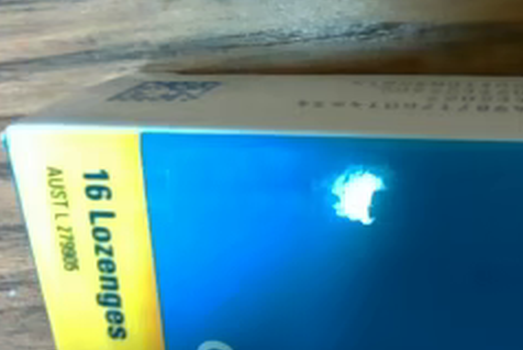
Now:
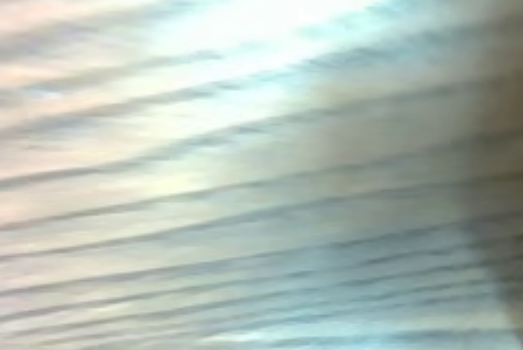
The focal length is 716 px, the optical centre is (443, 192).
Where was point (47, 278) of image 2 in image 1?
out of view
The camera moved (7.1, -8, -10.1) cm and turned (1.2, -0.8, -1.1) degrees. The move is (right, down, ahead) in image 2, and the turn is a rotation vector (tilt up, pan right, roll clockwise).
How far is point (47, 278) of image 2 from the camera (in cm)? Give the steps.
In image 1: out of view, so can't triangulate
Estimated depth ≈ 17.1 cm
